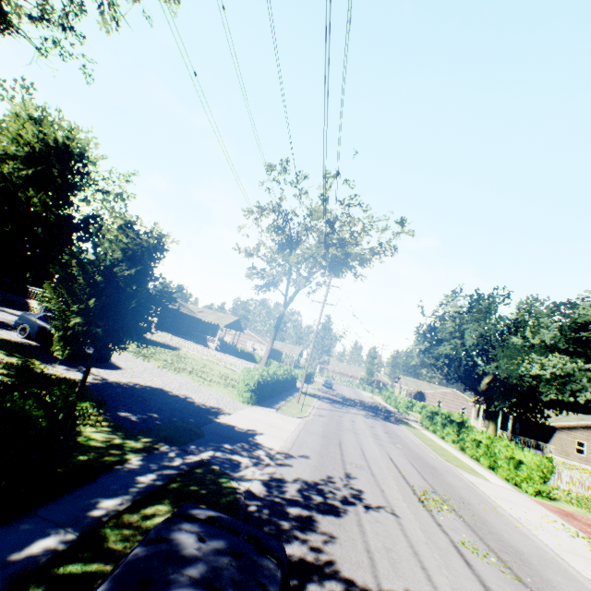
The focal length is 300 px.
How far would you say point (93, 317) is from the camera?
801 cm

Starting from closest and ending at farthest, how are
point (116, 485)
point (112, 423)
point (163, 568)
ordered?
point (163, 568)
point (116, 485)
point (112, 423)

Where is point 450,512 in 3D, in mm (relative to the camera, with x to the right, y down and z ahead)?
(5402, 7563, 10320)

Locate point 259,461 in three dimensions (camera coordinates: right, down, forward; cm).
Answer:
(-123, 558, 995)

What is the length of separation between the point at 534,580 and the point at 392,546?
3784 mm

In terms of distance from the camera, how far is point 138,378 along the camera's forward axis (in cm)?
1548

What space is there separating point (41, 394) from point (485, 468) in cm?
2451

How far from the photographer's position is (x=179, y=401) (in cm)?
1420

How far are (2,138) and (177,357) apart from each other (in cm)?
2117

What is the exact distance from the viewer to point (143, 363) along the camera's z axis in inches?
761

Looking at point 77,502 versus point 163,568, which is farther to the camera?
point 77,502

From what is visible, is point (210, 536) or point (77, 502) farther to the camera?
point (77, 502)

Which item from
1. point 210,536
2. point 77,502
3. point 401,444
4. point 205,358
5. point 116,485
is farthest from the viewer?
point 205,358

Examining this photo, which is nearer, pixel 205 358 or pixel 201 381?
pixel 201 381

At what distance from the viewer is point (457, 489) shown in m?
13.3

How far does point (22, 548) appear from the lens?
4.12 m

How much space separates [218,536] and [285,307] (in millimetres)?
29192

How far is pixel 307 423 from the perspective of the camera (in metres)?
18.3

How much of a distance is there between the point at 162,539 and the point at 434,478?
15115 millimetres

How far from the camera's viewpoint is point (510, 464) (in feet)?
58.5

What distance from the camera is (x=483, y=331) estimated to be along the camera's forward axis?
22781 millimetres

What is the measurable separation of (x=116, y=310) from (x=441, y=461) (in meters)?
20.2

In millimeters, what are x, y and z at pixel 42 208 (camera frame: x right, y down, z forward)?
(-8340, -2882, 9758)
